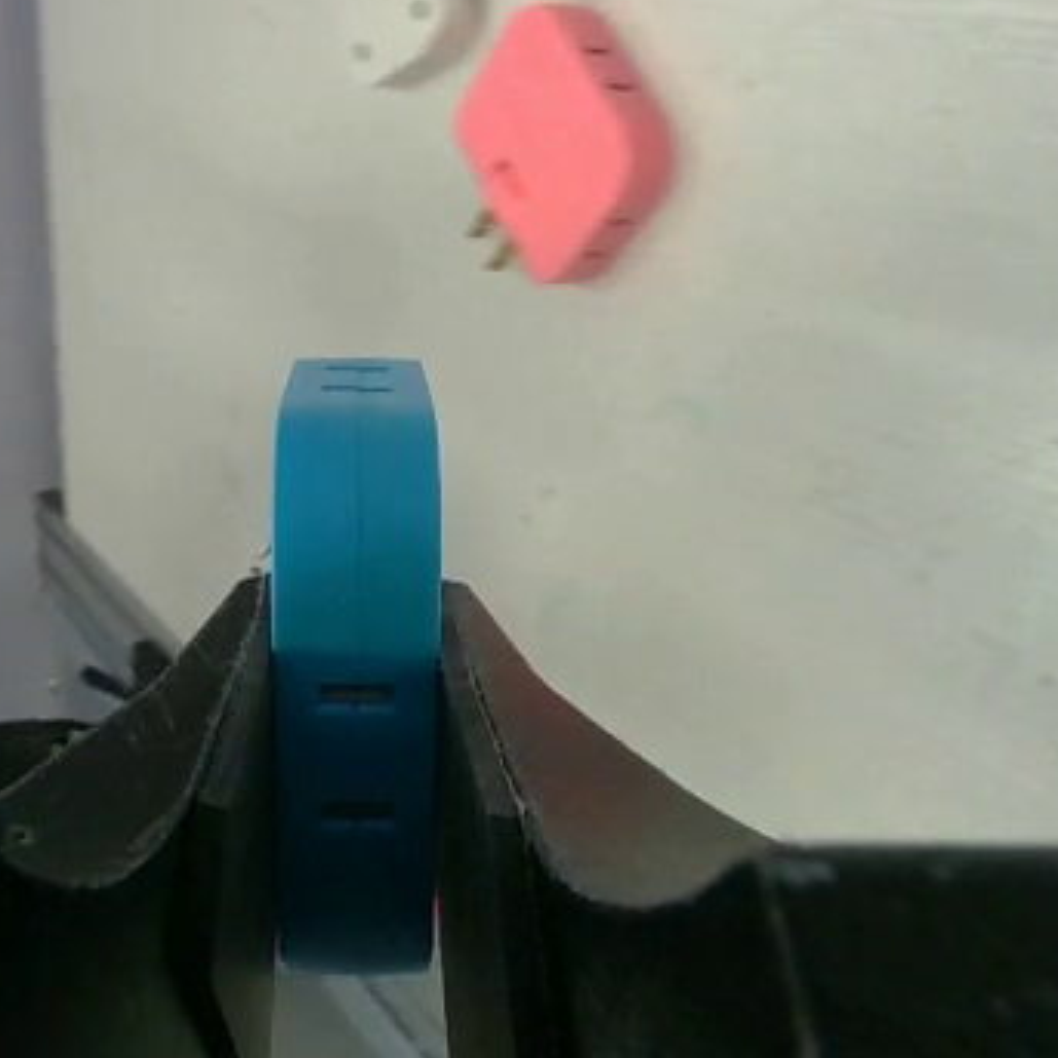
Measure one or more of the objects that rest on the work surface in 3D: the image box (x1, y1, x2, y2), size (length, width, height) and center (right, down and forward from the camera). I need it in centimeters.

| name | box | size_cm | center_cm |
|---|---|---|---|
| pink plug adapter | [457, 3, 676, 284] | [6.5, 5.9, 1.7] | [1.1, -10.0, 32.2] |

